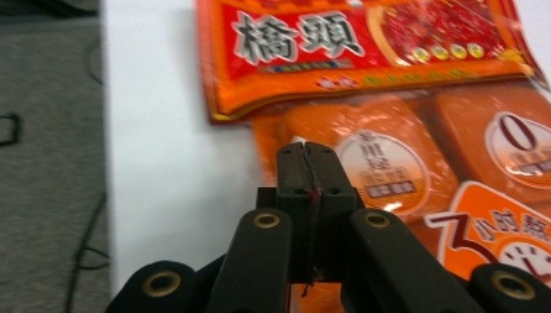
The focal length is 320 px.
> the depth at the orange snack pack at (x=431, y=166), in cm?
Estimated at 12.5 cm.
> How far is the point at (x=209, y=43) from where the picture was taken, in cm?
Estimated at 16.3 cm.
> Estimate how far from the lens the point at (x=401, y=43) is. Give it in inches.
The camera is 6.9 in from the point at (x=401, y=43).
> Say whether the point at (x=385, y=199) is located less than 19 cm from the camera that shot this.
yep
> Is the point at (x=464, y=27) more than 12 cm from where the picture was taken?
yep
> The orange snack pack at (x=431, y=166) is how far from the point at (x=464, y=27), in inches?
I'd say 4.4 in.
